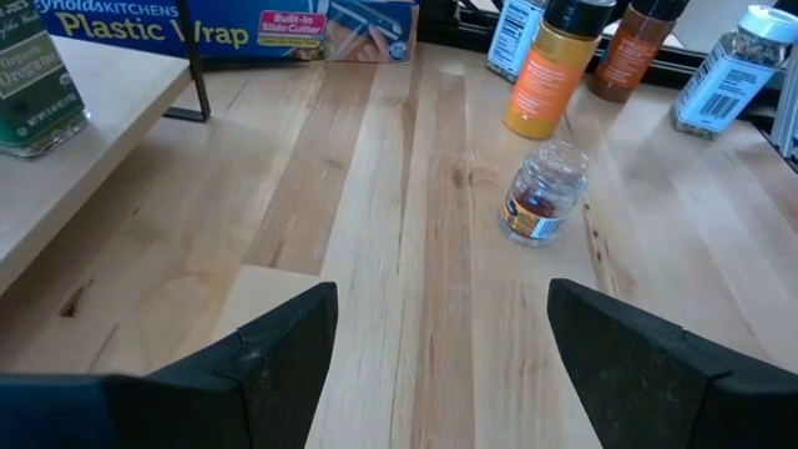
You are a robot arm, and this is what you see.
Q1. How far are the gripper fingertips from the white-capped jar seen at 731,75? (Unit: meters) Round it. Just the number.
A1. 0.39

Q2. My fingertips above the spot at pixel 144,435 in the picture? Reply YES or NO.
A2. YES

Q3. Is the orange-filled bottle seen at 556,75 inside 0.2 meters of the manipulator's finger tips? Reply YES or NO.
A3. NO

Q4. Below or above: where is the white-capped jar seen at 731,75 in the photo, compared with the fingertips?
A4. above

